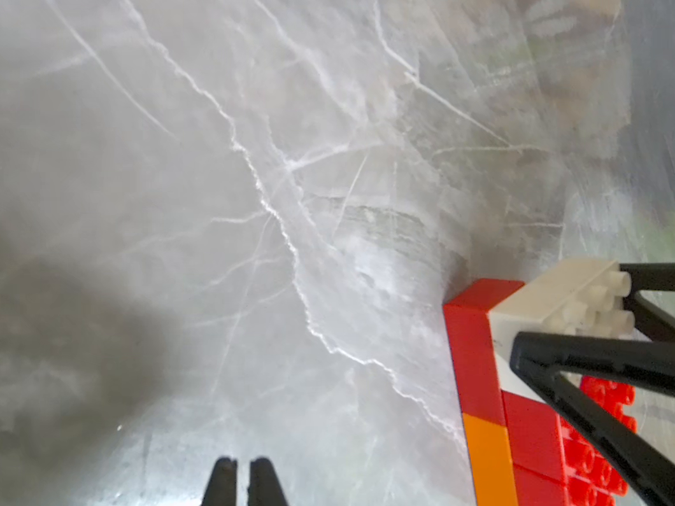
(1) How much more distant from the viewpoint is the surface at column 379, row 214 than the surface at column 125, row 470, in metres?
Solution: ~0.069m
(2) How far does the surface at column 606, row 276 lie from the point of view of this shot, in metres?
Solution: ~0.206m
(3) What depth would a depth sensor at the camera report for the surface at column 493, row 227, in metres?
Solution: ~0.230m
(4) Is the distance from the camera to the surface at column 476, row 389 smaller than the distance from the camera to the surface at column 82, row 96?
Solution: no
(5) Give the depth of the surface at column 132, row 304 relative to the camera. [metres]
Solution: ~0.101m
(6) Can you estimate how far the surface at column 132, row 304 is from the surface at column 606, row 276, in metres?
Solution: ~0.190m
